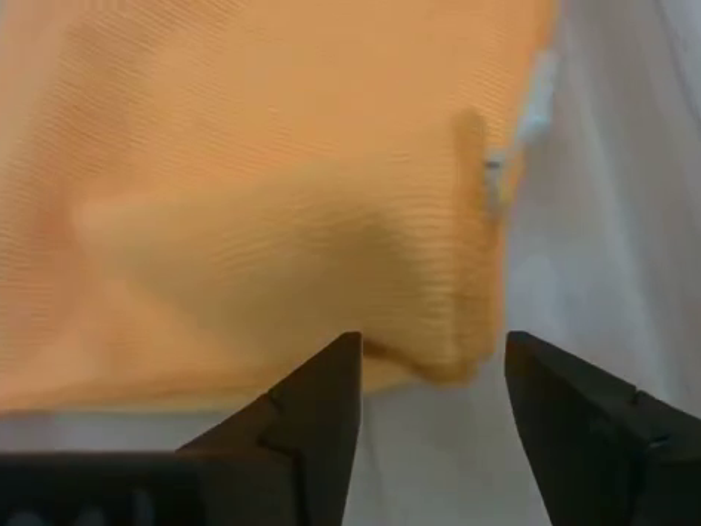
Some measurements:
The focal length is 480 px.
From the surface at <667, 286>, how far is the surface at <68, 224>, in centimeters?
19.1 centimeters
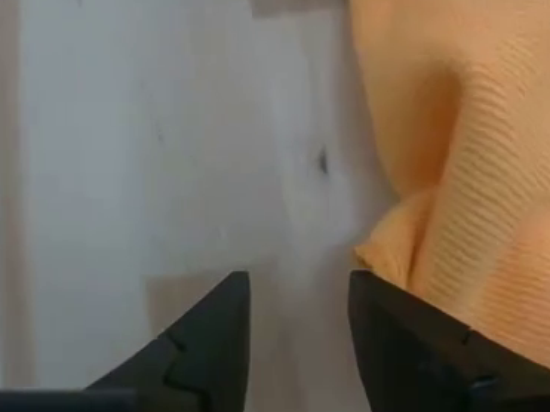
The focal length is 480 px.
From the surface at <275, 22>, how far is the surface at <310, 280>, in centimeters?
7.9 centimeters
